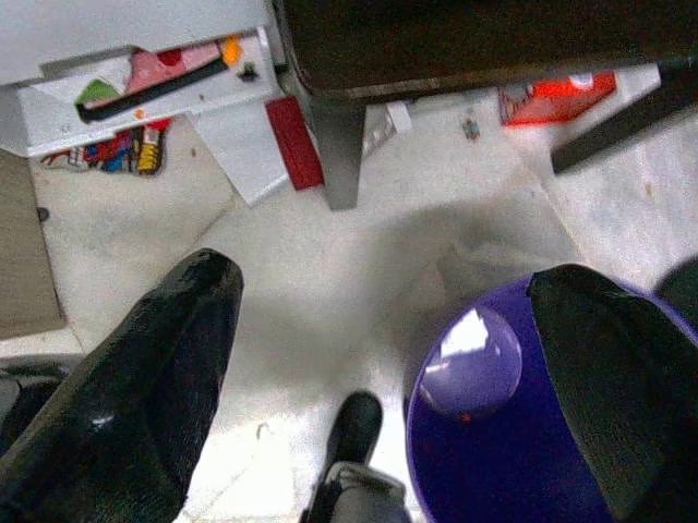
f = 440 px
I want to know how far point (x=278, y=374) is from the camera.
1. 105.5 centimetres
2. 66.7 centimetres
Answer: 2
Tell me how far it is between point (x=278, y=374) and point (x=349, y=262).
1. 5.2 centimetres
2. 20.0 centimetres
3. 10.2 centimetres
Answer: 2
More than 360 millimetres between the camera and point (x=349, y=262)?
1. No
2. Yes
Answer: 2
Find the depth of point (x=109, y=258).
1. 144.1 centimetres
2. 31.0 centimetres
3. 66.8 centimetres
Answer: 3
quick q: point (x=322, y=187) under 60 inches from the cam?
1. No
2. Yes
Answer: 2
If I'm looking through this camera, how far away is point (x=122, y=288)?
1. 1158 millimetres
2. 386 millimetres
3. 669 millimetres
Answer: 3
